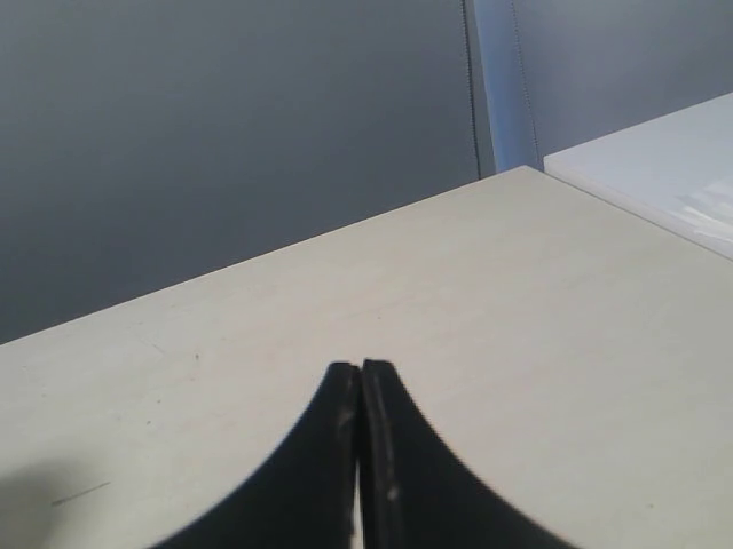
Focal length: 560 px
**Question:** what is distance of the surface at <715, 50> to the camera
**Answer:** 79.5 cm

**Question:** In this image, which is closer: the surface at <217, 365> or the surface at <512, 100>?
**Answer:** the surface at <217, 365>

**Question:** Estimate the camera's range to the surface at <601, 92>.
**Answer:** 88.2 cm

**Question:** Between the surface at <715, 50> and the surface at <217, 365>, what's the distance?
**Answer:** 78.6 cm

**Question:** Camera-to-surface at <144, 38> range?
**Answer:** 78.7 cm

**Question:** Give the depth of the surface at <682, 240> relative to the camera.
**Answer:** 49.1 cm

